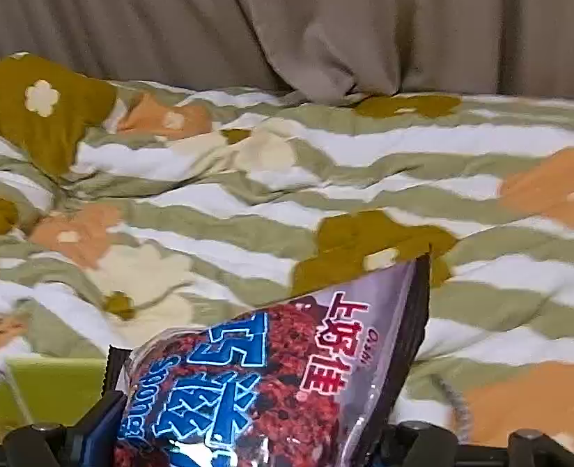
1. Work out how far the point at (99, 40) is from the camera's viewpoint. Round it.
128 cm
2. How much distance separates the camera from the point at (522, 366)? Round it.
59 cm
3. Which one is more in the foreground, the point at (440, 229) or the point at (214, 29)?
the point at (440, 229)
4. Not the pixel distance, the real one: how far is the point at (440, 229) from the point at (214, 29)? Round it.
80 cm
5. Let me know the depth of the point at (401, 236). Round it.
78 cm
